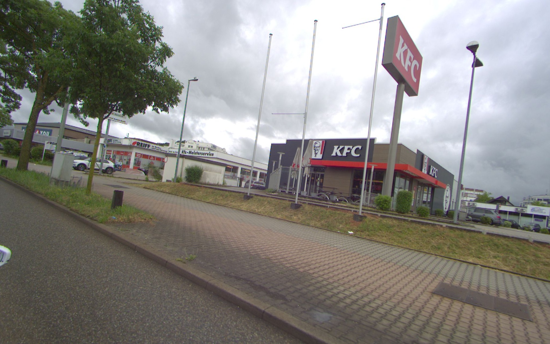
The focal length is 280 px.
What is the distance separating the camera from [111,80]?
8738 mm

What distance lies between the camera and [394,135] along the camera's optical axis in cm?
2004

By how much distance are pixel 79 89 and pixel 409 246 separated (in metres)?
11.4

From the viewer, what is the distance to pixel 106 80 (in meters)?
9.62

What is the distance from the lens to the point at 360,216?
35.2 ft

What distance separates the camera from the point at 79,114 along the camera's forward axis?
58.6 feet

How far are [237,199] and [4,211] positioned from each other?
9041 millimetres

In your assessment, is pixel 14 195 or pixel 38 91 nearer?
pixel 14 195

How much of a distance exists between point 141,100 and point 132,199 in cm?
412

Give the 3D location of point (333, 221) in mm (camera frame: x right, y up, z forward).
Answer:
(2267, -1581, 11145)

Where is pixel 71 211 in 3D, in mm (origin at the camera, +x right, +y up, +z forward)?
(-5203, -792, 7195)

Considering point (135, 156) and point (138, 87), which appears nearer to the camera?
point (138, 87)

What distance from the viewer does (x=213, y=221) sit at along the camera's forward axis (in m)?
8.91

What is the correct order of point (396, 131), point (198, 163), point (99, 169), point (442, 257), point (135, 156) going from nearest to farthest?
point (442, 257) → point (396, 131) → point (198, 163) → point (99, 169) → point (135, 156)

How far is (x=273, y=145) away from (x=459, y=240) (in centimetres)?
2506

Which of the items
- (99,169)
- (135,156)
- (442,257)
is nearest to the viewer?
(442,257)

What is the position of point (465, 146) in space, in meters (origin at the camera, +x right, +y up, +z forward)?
(8.42, 1.41, 12.56)

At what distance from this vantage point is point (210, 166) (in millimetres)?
25910

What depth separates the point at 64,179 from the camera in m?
10.7

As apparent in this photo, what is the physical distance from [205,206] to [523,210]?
64.0 metres

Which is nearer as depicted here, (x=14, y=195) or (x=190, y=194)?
(x=14, y=195)

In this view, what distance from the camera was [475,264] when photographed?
24.2 ft

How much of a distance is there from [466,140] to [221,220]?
11169mm
